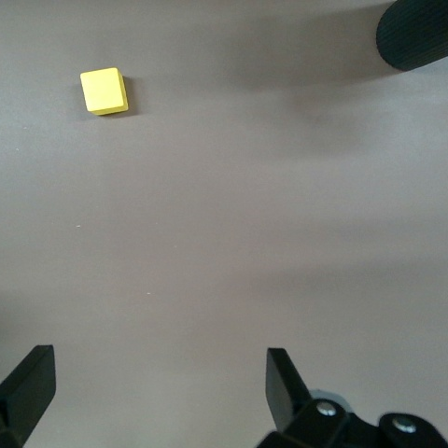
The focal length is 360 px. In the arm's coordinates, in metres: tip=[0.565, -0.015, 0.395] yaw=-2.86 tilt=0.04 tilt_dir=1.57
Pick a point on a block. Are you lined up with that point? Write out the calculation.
Block: pixel (103, 91)
Going straight down, the gripper lands at: (181, 224)
Offset right in the image ≈ -0.099 m
Offset up in the image ≈ 0.187 m
Image right, in the arm's axes = (cos(yaw), sin(yaw)) = (cos(-2.86), sin(-2.86)) = (-0.961, -0.278)
Image up, in the arm's axes = (-sin(yaw), cos(yaw)) = (0.278, -0.961)
Move = offset right × image right + offset up × image up = -0.099 × (-0.961, -0.278) + 0.187 × (0.278, -0.961) = (0.147, -0.152) m
Target = tip + move = (0.565, -0.015) + (0.147, -0.152) = (0.712, -0.167) m
Distance to move = √(0.147² + (-0.152)²) = 0.211 m
Lined up (within 0.02 m)? 0.211 ≥ 0.02, so no
